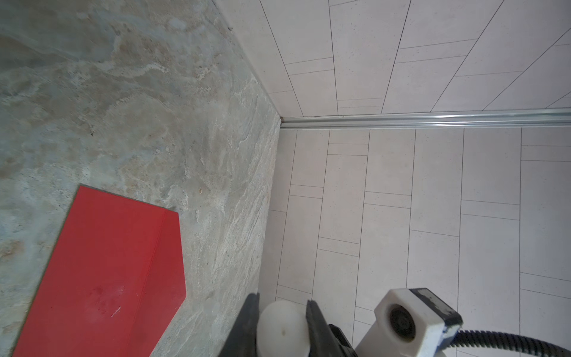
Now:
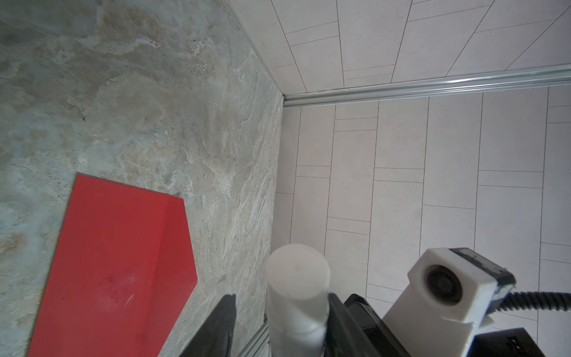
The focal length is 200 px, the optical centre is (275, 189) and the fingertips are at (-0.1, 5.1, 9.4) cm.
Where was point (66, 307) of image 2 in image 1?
[53, 317]
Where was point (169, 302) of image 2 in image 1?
[155, 317]
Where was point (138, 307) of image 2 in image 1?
[124, 320]
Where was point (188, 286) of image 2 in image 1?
[176, 301]
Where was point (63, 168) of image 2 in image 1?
[67, 179]
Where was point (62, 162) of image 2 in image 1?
[67, 174]
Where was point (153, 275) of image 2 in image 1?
[141, 288]
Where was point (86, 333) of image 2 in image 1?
[69, 345]
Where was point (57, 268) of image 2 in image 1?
[49, 277]
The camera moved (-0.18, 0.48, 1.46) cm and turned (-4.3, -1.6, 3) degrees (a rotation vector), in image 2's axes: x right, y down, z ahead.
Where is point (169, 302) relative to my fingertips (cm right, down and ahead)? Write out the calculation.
In image 1: (155, 317)
Lens distortion: small
Corrected for the turn = (155, 317) rotated by (4.3, 1.6, -3) degrees = (174, 301)
Parallax in x = 174 - 169 = 5 px, too small to triangulate
Estimated depth ≈ 28.2 cm
Right of the camera ≈ -15.0 cm
Down from the camera ≈ 14.8 cm
Offset = (right, down, depth) - fingertips = (-15.0, 14.8, 28.2) - (-0.1, 5.1, 9.4) = (-14.9, 9.7, 18.8) cm
Is that point where the fingertips would close? no
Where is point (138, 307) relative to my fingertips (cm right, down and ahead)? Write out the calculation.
In image 1: (124, 320)
Lens distortion: small
Corrected for the turn = (124, 320) rotated by (4.3, 1.6, -3) degrees = (145, 304)
Parallax in x = 145 - 138 = 7 px, too small to triangulate
Estimated depth ≈ 25.6 cm
Right of the camera ≈ -17.5 cm
Down from the camera ≈ 14.0 cm
Offset = (right, down, depth) - fingertips = (-17.5, 14.0, 25.6) - (-0.1, 5.1, 9.4) = (-17.4, 8.9, 16.2) cm
Is that point where the fingertips would close? no
